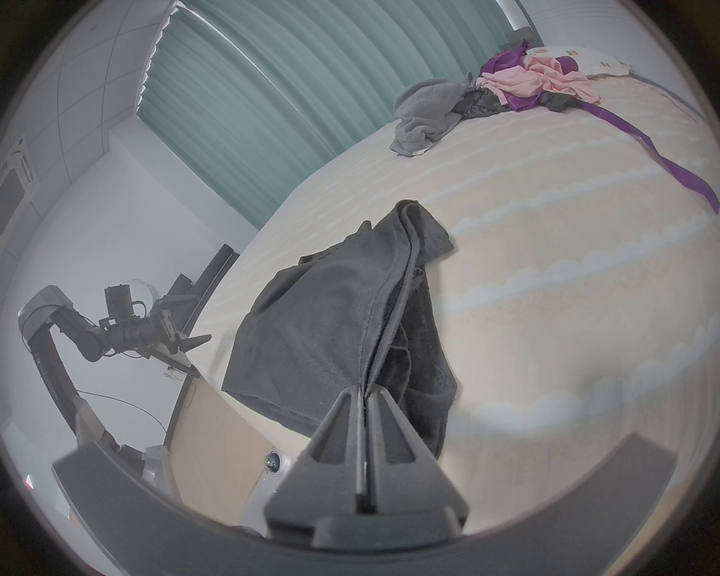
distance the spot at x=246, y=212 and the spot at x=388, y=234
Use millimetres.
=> About 2827 mm apart.
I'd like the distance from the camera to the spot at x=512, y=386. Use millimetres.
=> It's roughly 76 mm from the lens.
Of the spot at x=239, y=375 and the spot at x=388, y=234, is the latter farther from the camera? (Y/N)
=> N
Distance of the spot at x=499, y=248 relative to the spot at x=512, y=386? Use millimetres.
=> approx 98 mm
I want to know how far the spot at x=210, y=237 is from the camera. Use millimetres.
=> The spot at x=210, y=237 sits about 2098 mm away.
